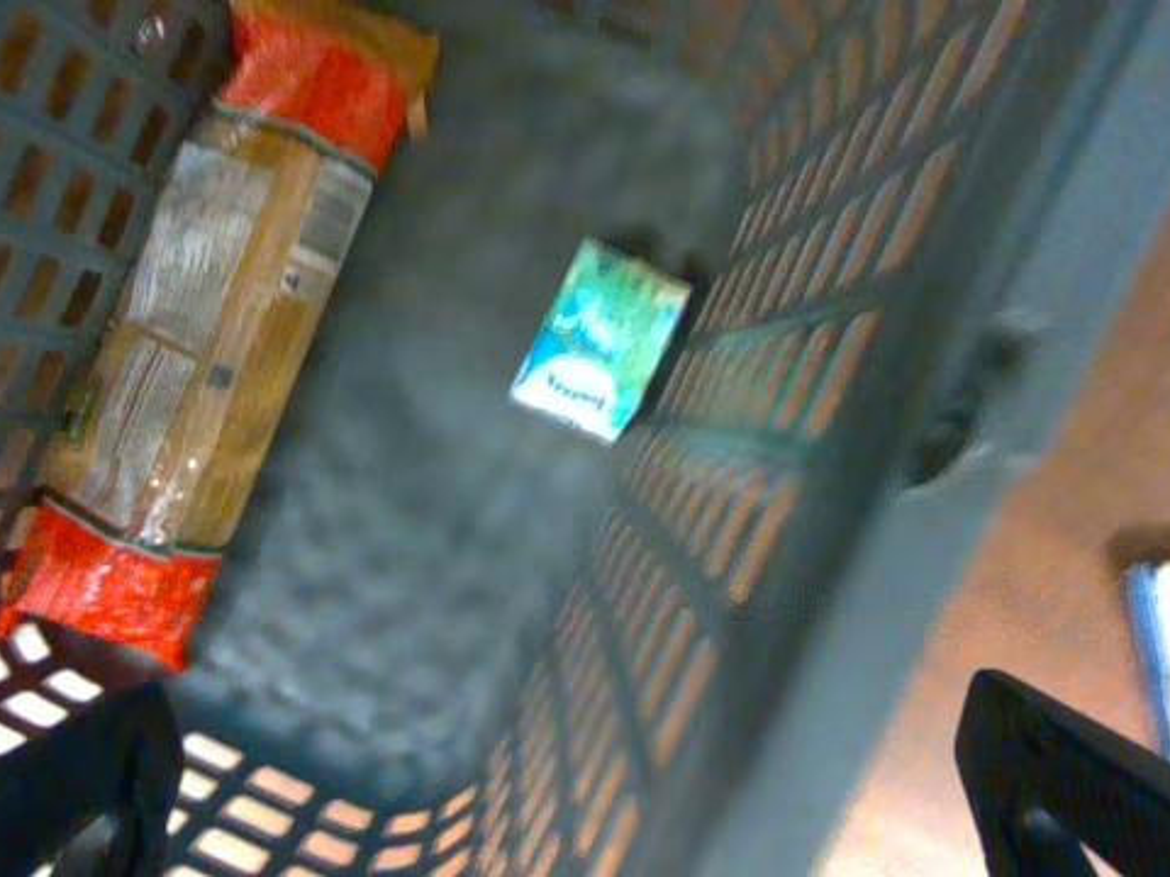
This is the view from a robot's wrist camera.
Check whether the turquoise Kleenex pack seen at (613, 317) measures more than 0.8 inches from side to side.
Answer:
Yep
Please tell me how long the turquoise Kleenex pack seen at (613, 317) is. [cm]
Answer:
Approximately 7.3 centimeters
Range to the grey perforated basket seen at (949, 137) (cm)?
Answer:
Approximately 14.9 centimeters
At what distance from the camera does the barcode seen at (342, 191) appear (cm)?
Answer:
Approximately 33.0 centimeters
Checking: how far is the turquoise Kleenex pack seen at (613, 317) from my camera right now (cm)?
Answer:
Approximately 32.8 centimeters
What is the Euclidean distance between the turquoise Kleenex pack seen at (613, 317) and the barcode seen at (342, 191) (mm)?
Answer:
Approximately 125 millimeters
